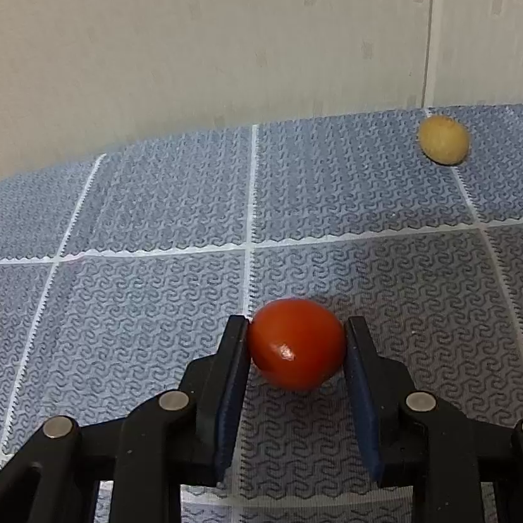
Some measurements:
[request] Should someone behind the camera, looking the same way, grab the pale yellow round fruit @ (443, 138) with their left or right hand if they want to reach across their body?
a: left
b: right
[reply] a: left
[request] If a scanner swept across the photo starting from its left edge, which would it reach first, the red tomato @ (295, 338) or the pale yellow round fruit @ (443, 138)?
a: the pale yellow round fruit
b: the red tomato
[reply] b: the red tomato
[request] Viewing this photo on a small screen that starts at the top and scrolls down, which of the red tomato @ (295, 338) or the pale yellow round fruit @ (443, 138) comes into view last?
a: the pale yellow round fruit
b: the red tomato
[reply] b: the red tomato
